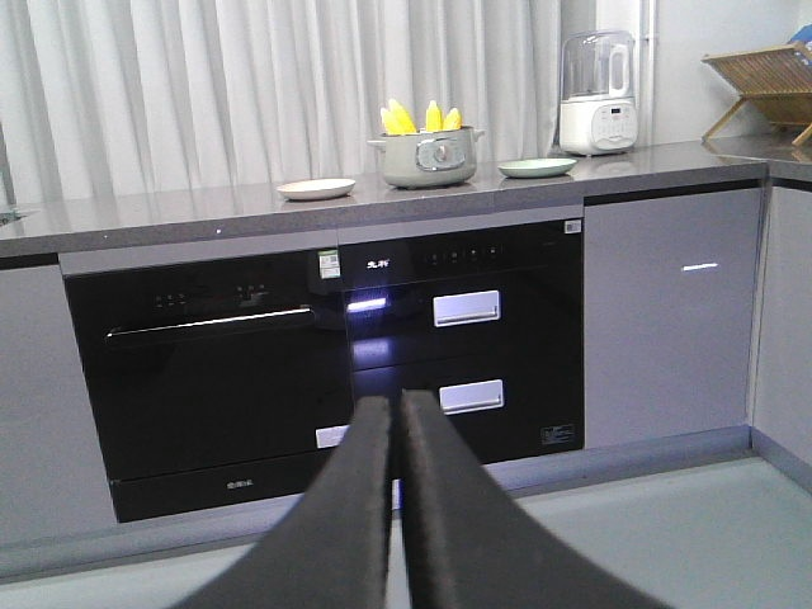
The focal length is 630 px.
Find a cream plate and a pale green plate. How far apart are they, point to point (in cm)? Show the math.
Cream plate: at (316, 188), depth: about 161.1 cm
Pale green plate: at (537, 168), depth: about 152.9 cm
Difference in the image plane: about 54.7 cm
Depth difference = 161.1 - 152.9 = 8.2 cm
Straight-line distance = sqrt(difference in the image plane^2 + depth difference^2) = sqrt(54.7^2 + 8.2^2) = 55.3 cm
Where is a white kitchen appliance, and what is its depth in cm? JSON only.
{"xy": [598, 94], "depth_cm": 190.9}
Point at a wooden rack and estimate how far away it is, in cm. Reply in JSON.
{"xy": [759, 83], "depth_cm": 193.7}
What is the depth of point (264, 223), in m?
1.373
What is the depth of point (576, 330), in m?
1.568
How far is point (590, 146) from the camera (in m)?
1.891
